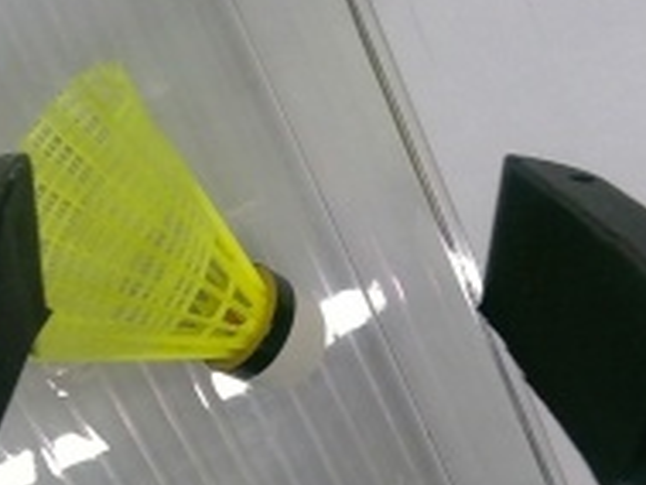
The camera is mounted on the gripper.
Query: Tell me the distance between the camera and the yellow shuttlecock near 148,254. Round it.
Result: around 15 centimetres
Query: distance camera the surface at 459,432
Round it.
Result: around 22 centimetres
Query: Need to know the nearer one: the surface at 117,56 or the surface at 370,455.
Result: the surface at 117,56
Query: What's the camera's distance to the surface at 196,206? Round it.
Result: around 16 centimetres
